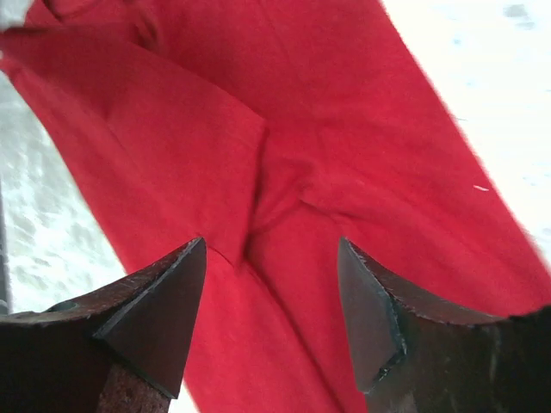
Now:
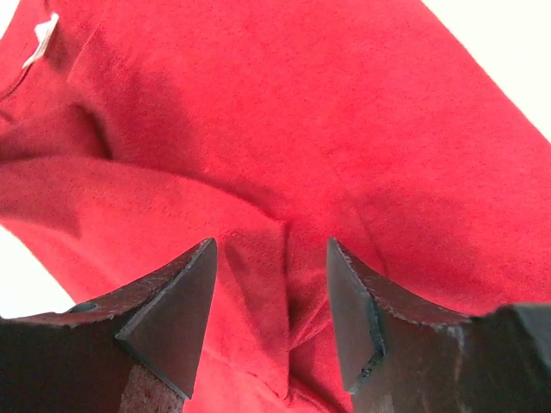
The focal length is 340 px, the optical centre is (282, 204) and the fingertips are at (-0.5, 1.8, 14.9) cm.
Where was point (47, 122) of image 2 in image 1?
[113, 26]
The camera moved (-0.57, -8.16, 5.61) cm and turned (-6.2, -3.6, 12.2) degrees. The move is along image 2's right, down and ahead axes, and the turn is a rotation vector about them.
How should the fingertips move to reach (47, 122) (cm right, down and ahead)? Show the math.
Same point in image 1: (113, 26)
Lens distortion: small
With the camera's turn undone = (113, 26) rotated by (6.2, 3.6, -12.2) degrees = (92, 23)
Disparity in y = 23 - 122 = -99 px
Pixels from centre = 23 - 204 = -181 px
Depth = (focal length * move down - pixels from centre * move ahead) / disparity = (340 * (-8.16) - (-181) * 5.61) / (-99) = (-2774.4 - (-1015.41)) / (-99) = -1758.99 / (-99) = 17.8 cm
Right of the camera ~ -12.5 cm
Down from the camera ~ -4.4 cm
From the fingertips = (right, down, depth) - fingertips = (-12.5, -4.4, 17.8) - (-0.5, 1.8, 14.9) = (-12.0, -6.2, 2.9) cm
Is that point where the fingertips would close? no
